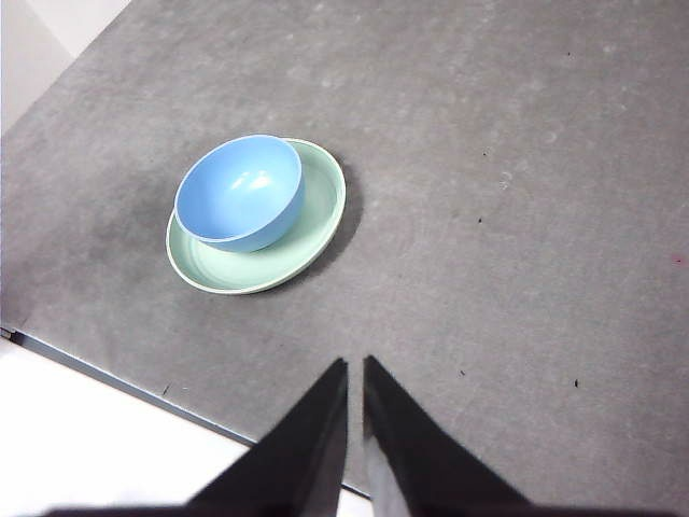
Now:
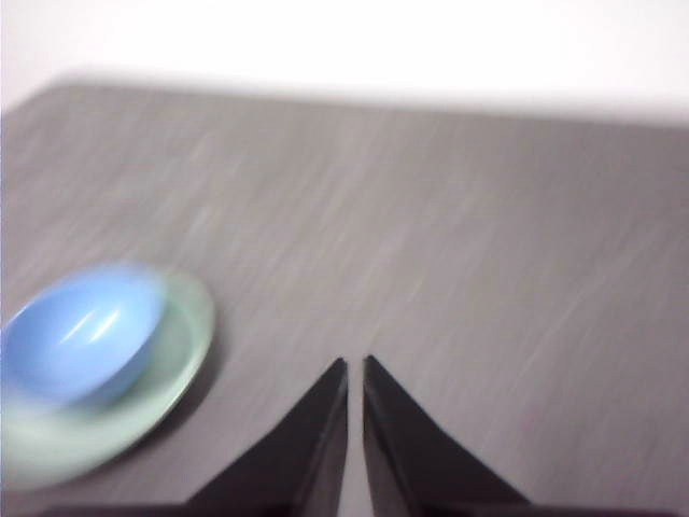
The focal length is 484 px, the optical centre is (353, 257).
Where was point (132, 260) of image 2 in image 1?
[272, 122]
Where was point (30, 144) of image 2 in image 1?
[167, 19]
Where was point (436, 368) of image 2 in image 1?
[573, 211]
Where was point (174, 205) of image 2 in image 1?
[303, 65]
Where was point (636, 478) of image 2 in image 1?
out of view
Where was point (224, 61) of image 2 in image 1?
out of view
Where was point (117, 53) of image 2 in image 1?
out of view
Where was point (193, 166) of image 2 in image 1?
[315, 22]
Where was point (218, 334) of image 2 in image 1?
[355, 186]
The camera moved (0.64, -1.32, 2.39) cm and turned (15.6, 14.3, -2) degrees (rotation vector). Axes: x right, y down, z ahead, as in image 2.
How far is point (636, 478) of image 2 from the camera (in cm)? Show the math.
In image 1: out of view, so can't triangulate
Depth by eye ≈ 36.3 cm
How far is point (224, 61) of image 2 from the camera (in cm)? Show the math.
In image 1: out of view, so can't triangulate
Depth by eye ≈ 86.1 cm
